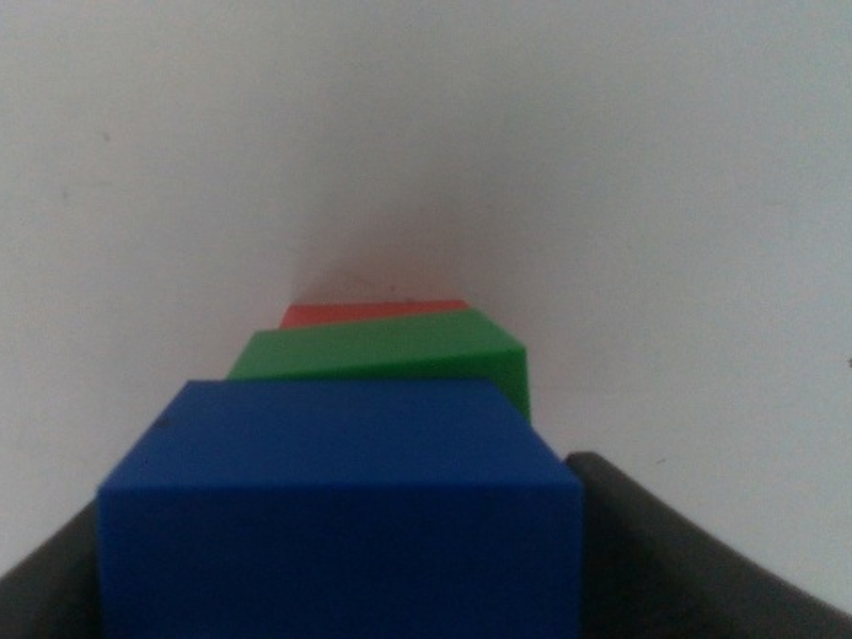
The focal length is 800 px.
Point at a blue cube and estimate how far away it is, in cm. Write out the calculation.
Pixel: (329, 508)
Endpoints: (98, 511), (581, 507)
Size in pixels = √((581 - 98)² + (511 - 507)²) = 483 px
Real size ≈ 5.7 cm
Depth = focal length × real size / size in pixels = 800 × 5.7 / 483 = 9.4 cm
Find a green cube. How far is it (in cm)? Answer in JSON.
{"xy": [439, 345], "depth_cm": 15.2}
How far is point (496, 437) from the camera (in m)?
0.110
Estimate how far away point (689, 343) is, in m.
0.229
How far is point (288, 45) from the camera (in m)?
0.211
